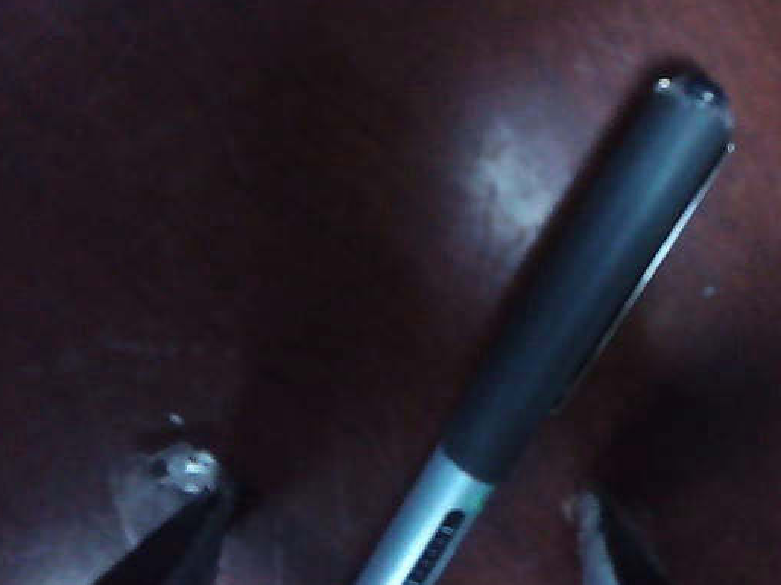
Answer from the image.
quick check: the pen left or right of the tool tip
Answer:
Right.
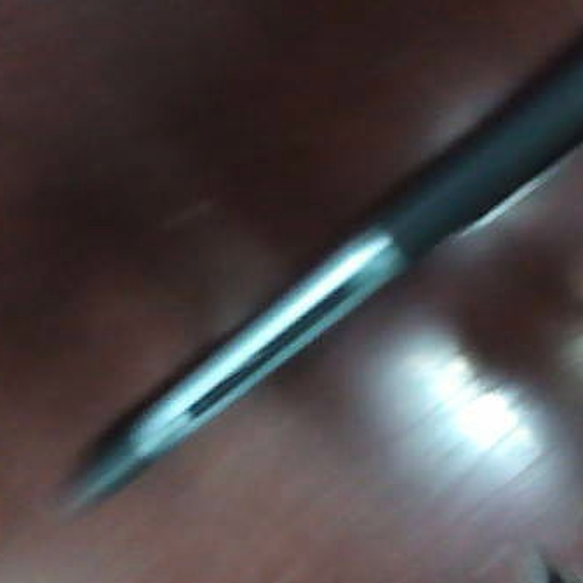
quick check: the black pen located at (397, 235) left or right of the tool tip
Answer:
Right.
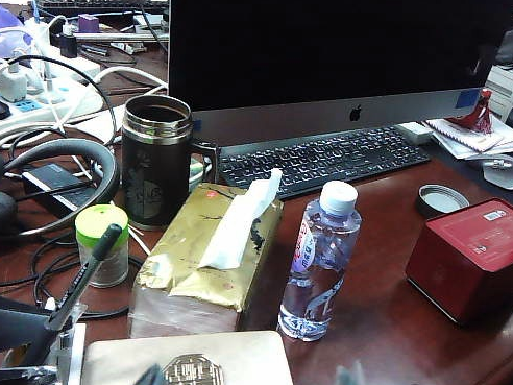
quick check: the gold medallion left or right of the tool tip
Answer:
Left.
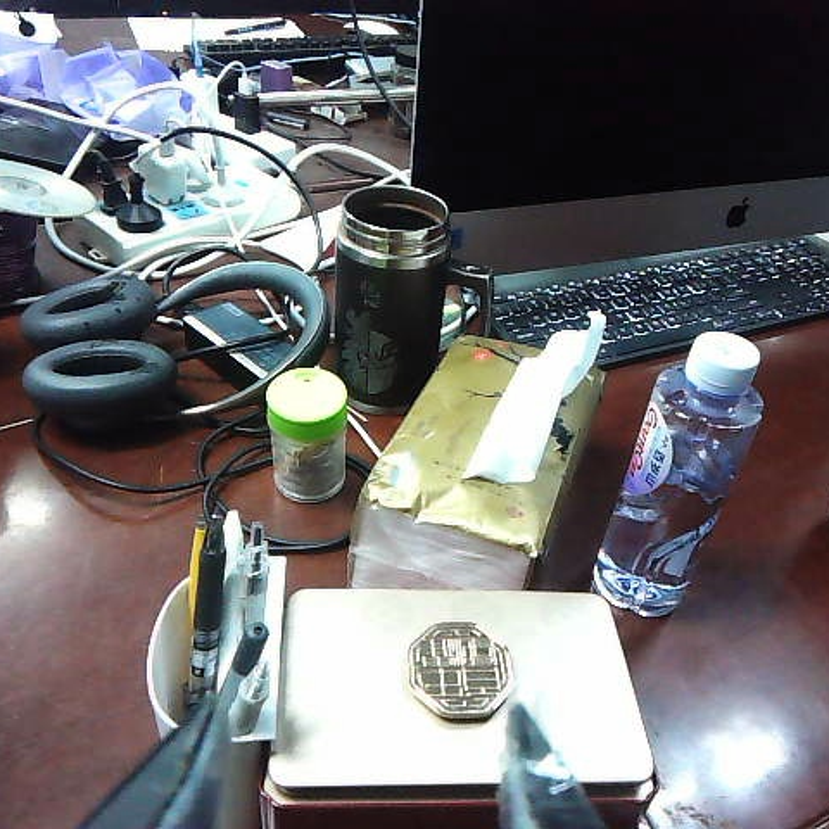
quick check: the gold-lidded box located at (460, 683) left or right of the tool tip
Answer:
Right.
